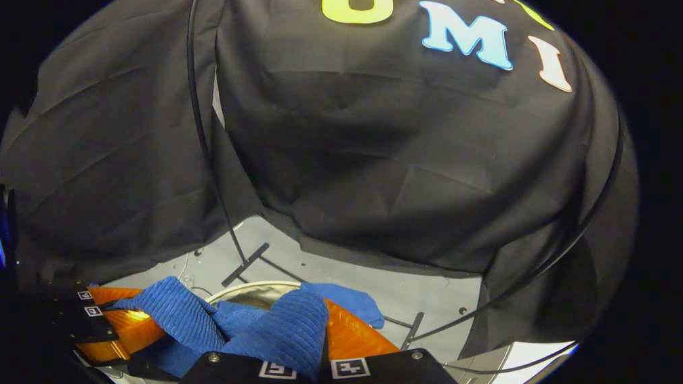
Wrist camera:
I'm trying to figure out if the spot at pixel (461, 218) or the spot at pixel (391, 261) is closer to the camera. Which? Tell me briefly. The spot at pixel (461, 218), I think.
I'm trying to figure out if the spot at pixel (354, 83) or the spot at pixel (249, 131) is closer to the camera. Which? Tell me briefly. The spot at pixel (354, 83), I think.
I'm trying to figure out if the spot at pixel (433, 305) or the spot at pixel (475, 91) is closer to the camera. Which? Tell me briefly. The spot at pixel (475, 91), I think.
the depth at the spot at pixel (388, 143)? A rough figure will do. Tell me briefly. Looks like 29 in.
